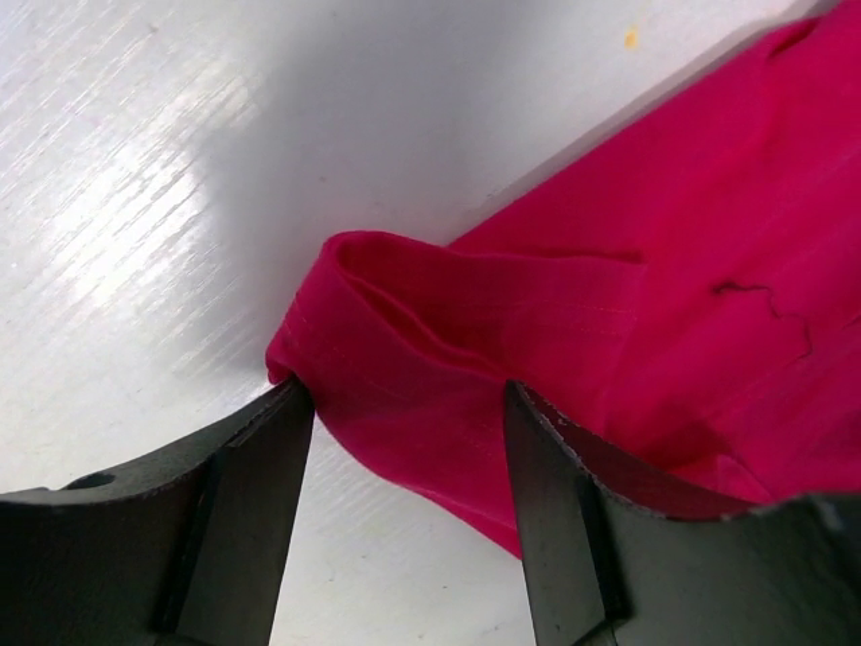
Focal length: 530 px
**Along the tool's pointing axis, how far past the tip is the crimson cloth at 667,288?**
3.1 cm

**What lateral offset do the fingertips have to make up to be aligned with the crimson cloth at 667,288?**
7.9 cm to the right

